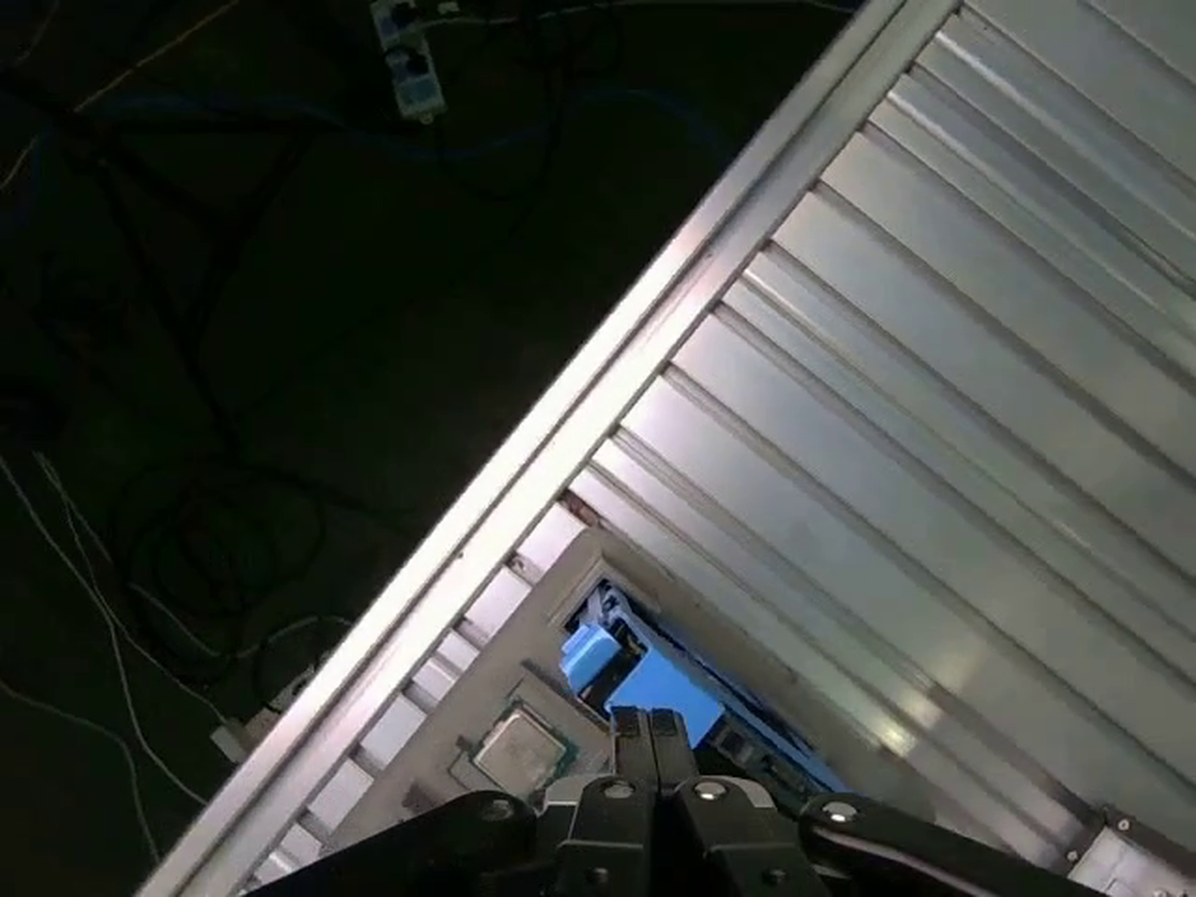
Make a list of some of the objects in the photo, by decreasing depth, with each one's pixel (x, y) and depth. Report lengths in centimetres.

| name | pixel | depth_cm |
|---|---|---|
| white power strip | [406, 49] | 119.8 |
| white power strip | [236, 740] | 115.7 |
| blue plastic device | [636, 658] | 20.4 |

